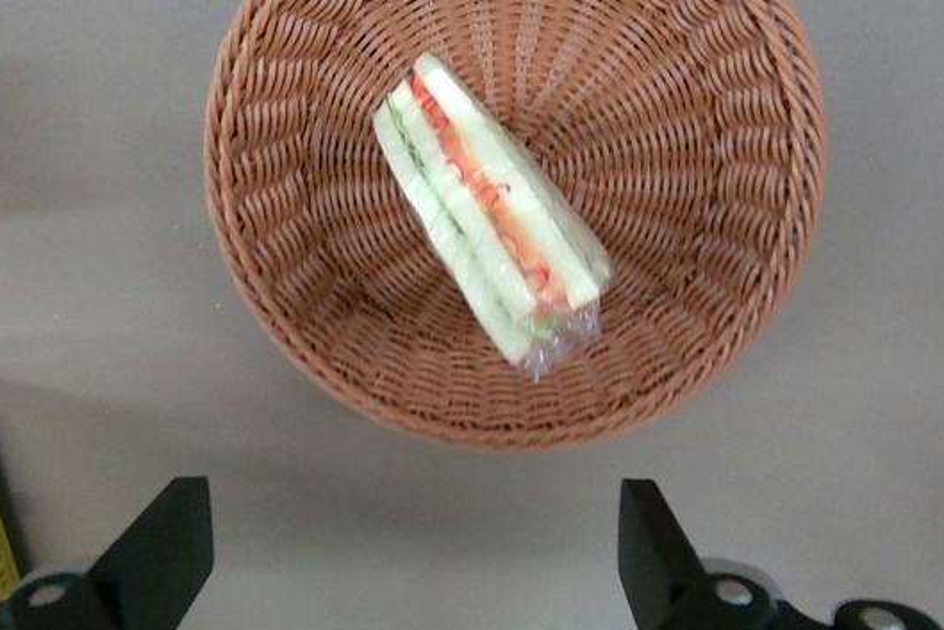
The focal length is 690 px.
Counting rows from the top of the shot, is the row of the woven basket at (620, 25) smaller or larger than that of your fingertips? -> smaller
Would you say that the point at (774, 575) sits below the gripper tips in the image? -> yes
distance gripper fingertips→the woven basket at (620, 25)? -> 25.7 centimeters
